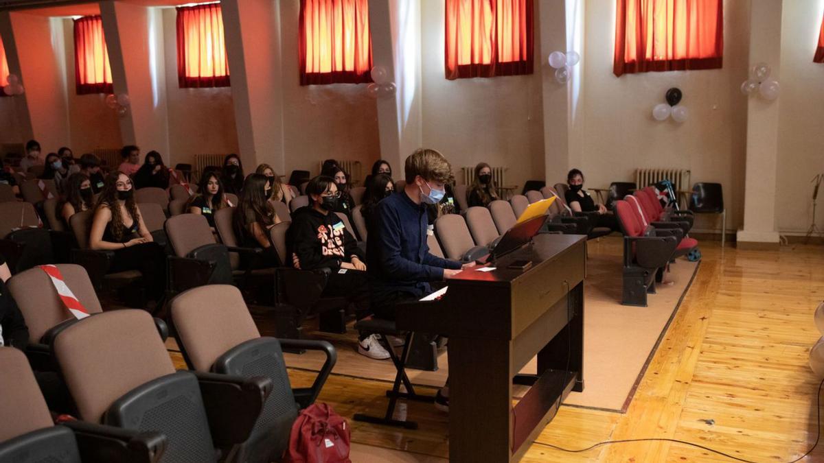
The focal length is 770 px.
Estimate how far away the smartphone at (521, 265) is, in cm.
328.5
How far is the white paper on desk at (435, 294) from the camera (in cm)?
325.8
